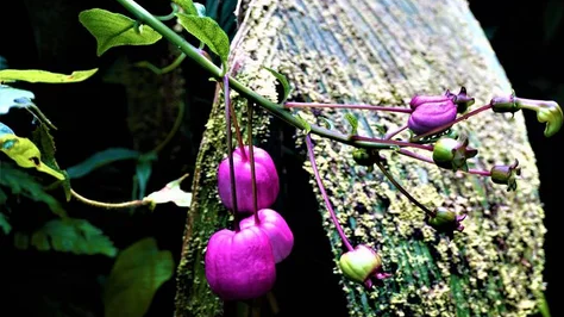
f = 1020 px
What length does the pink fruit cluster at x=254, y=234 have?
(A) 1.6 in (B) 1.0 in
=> (A) 1.6 in
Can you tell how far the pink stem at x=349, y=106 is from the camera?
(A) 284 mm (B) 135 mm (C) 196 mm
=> (A) 284 mm
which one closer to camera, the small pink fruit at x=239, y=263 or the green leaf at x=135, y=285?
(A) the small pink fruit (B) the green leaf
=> (A) the small pink fruit
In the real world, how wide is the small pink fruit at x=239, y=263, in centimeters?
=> 1.8 cm
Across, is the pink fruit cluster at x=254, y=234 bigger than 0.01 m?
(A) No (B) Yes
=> (B) Yes
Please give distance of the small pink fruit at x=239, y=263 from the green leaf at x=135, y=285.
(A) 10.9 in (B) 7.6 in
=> (B) 7.6 in
